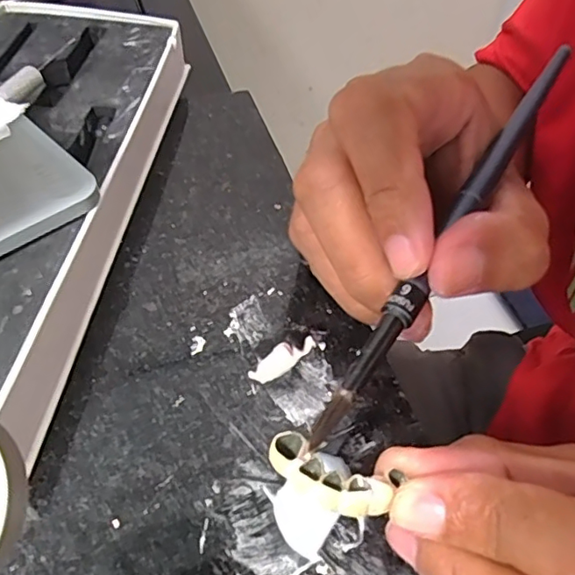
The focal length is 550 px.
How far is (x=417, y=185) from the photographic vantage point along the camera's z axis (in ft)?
0.448

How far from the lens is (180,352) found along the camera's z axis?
0.174 metres

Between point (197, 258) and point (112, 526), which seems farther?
point (197, 258)

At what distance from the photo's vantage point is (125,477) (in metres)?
0.149

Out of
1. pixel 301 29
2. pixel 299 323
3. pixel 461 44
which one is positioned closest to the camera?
pixel 299 323

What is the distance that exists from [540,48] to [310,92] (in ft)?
2.928

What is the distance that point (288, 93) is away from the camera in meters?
1.138

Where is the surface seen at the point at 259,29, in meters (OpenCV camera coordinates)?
(-0.051, -0.476, 1.019)

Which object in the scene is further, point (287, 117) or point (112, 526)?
point (287, 117)

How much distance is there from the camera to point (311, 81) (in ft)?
3.755

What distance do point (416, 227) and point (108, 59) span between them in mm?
170

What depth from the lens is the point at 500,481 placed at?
4.34 inches

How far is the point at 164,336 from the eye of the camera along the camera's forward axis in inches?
7.01

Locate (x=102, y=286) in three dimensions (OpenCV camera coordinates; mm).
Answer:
(-62, 0, 189)

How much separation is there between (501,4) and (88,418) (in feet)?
4.232

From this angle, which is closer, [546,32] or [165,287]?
[165,287]

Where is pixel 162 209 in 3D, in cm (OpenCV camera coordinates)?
(-4.8, -3.0, 21.3)

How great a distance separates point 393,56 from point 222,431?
1162 mm

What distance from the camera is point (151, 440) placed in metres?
0.156

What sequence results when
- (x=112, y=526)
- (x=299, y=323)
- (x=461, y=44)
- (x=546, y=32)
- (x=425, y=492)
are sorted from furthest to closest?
(x=461, y=44)
(x=546, y=32)
(x=299, y=323)
(x=112, y=526)
(x=425, y=492)

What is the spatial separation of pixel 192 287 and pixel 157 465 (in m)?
0.062

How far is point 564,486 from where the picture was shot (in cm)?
13.2

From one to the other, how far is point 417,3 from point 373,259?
1.117m
